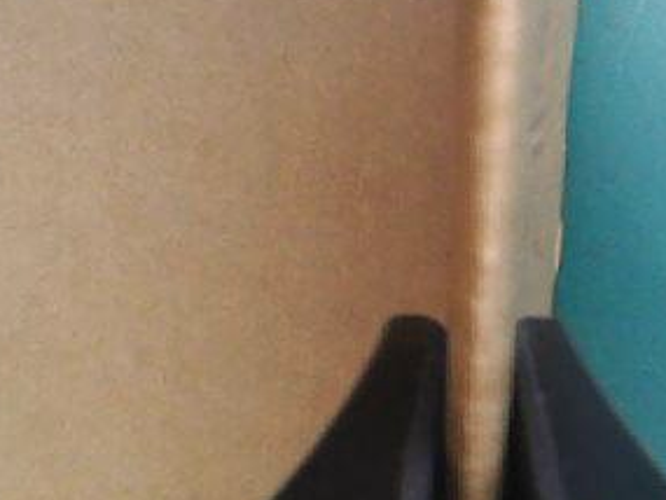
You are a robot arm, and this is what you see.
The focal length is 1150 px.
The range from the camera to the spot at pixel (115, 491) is 22 centimeters.
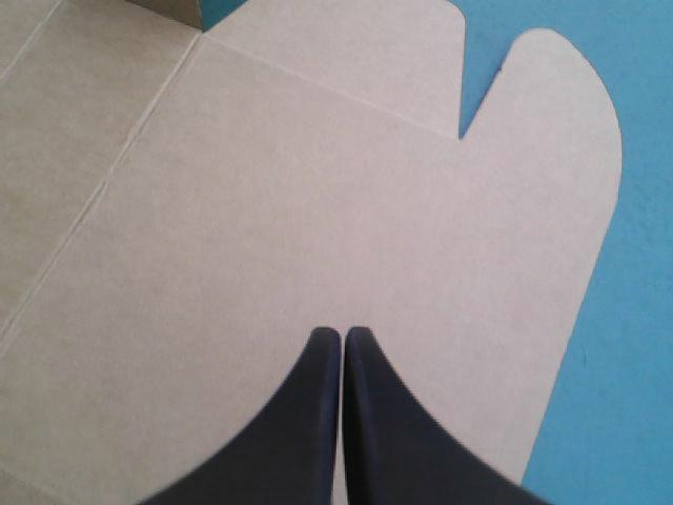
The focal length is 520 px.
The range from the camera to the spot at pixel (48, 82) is 32 centimeters.
